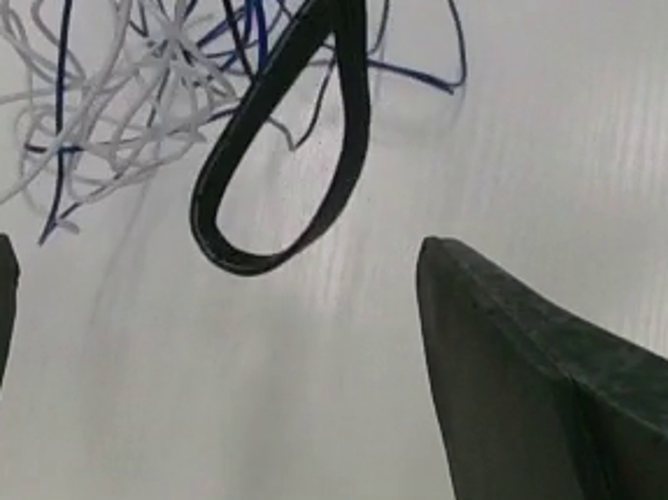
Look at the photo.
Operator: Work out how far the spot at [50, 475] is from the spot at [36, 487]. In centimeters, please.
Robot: 0.6 cm
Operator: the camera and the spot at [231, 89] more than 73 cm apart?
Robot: No
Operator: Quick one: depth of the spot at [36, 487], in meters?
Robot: 0.333 m
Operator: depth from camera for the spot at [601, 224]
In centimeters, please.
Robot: 36.0 cm
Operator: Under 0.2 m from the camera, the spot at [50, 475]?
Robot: No
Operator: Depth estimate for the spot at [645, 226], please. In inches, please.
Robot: 14.1 in
